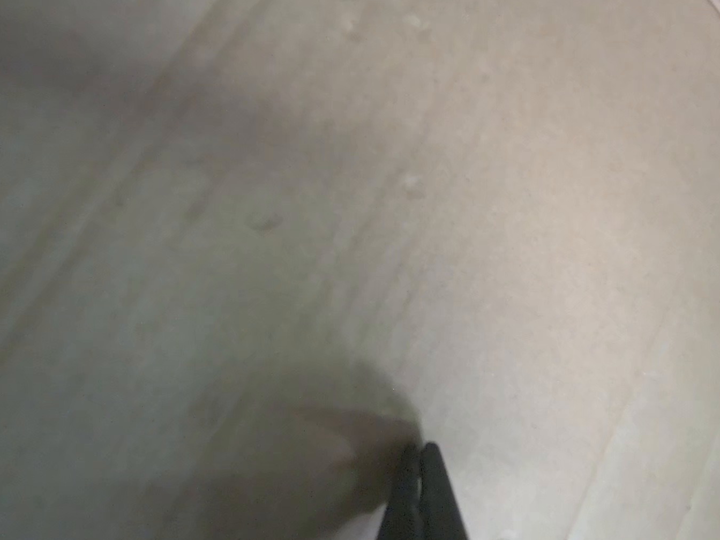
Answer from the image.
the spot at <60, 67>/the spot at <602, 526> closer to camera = the spot at <60, 67>
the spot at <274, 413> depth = 0.094m
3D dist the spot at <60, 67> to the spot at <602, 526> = 0.189m
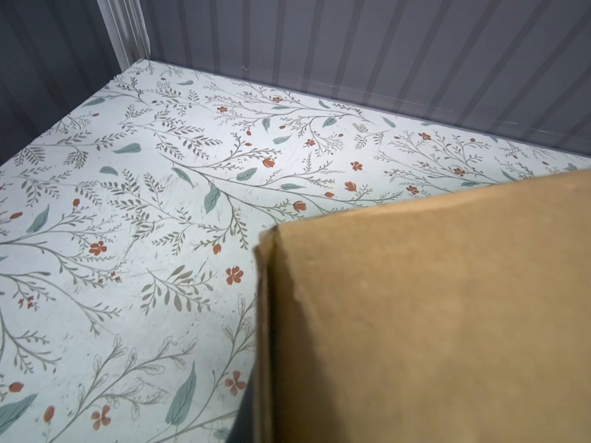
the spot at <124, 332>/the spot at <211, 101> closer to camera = the spot at <124, 332>
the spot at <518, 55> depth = 0.392m
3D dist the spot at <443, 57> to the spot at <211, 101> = 0.363m
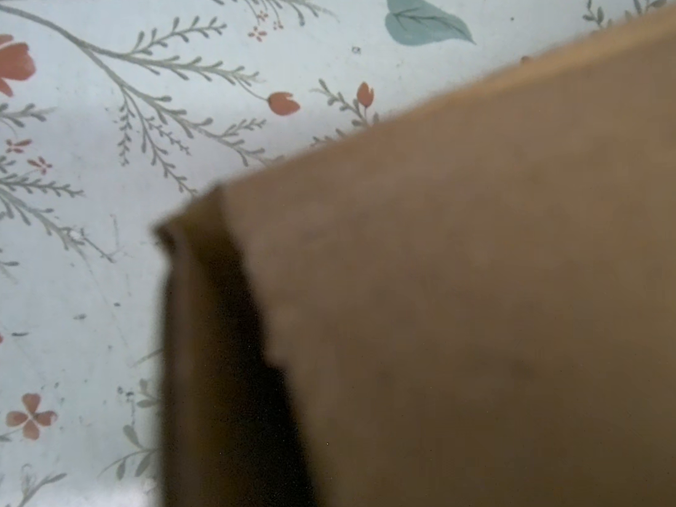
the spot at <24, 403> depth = 0.122m
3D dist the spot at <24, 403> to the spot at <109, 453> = 0.027m
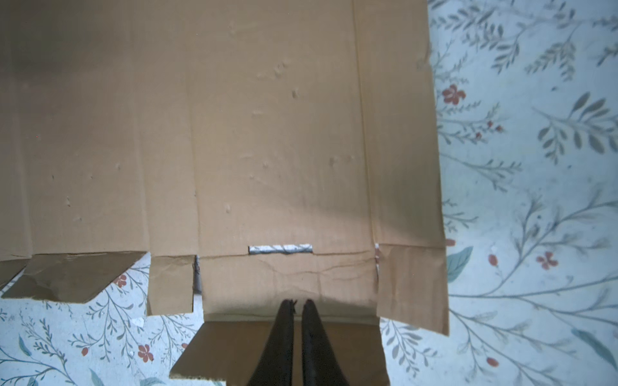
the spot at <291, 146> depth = 0.184m
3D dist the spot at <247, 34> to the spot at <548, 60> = 0.223m
